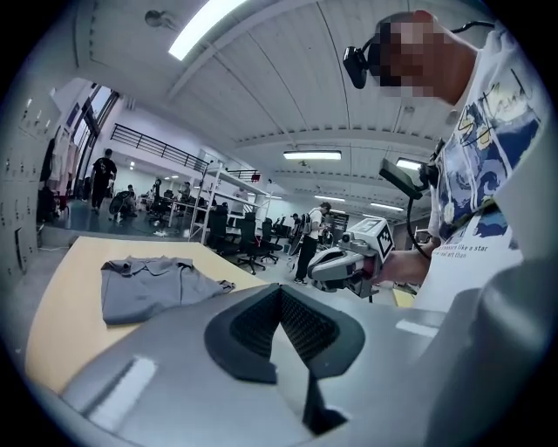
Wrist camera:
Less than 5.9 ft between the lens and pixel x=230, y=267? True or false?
True.
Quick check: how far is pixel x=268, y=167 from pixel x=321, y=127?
approx 8.8 ft
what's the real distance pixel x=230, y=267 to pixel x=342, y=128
Looks like 8.4 ft.
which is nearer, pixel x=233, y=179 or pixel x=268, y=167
Pixel x=233, y=179 sits closer.
